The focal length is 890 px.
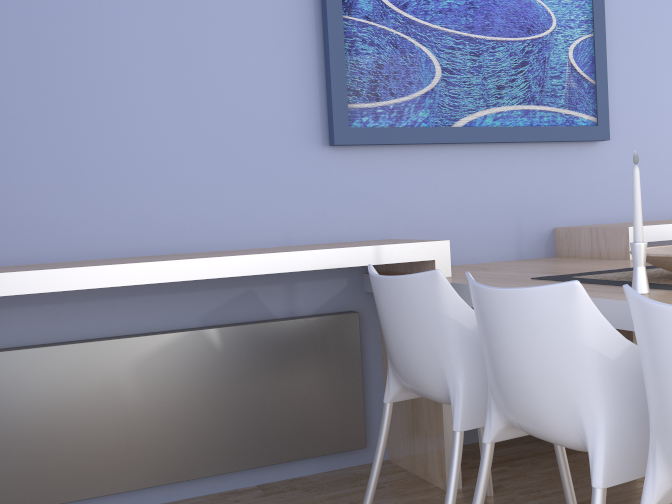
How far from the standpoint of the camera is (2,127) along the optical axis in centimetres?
284

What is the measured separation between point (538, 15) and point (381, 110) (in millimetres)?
814

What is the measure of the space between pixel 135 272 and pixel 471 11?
169 cm

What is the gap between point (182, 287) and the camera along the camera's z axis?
3065 mm

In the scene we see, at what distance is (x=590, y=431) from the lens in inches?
70.6

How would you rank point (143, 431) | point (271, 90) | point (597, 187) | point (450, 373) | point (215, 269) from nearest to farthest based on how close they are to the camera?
point (450, 373), point (215, 269), point (143, 431), point (271, 90), point (597, 187)

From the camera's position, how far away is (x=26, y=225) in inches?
113

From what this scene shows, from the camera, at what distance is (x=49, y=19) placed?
289 cm

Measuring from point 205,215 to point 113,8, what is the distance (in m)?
0.73

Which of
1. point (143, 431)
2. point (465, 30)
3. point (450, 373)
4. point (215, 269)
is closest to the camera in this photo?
point (450, 373)

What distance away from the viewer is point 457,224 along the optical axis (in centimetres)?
347

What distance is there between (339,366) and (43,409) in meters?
0.99

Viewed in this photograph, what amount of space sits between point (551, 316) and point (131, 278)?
1.26 m

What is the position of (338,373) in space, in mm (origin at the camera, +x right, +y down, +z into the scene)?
(10, 438, 3202)

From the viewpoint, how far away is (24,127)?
9.41ft

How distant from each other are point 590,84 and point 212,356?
6.23ft

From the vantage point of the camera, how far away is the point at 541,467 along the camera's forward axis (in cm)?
313

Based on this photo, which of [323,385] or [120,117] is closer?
[120,117]

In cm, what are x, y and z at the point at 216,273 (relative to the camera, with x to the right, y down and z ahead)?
(-35, 6, 263)

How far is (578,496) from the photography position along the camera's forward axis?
2.80m

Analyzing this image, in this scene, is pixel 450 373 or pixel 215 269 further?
pixel 215 269

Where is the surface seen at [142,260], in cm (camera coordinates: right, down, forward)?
(-57, 3, 269)

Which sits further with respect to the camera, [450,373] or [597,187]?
[597,187]
